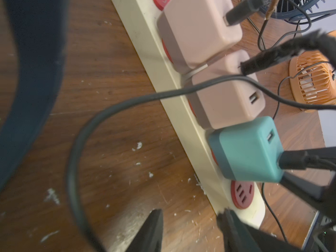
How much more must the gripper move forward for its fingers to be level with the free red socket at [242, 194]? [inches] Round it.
It's 2 in.

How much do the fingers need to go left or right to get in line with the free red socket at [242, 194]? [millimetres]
Roughly 50 mm to the right for the free red socket at [242, 194].

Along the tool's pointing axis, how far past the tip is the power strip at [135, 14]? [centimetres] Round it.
Roughly 9 cm.

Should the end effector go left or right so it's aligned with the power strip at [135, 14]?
Looks like left.

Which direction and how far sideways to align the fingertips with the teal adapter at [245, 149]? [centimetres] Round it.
Estimate: 4 cm to the right.

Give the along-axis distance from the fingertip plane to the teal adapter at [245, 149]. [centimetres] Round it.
Close to 4 cm.

